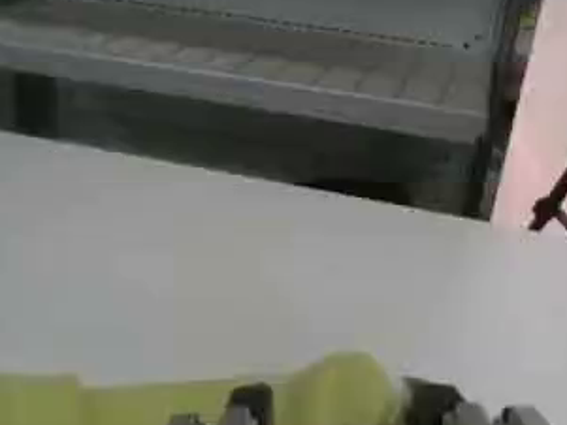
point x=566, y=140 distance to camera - 111.0 centimeters
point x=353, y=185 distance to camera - 119.6 centimeters
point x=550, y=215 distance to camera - 113.1 centimeters
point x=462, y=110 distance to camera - 78.4 centimeters
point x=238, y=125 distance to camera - 123.7 centimeters
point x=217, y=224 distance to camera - 34.7 centimeters
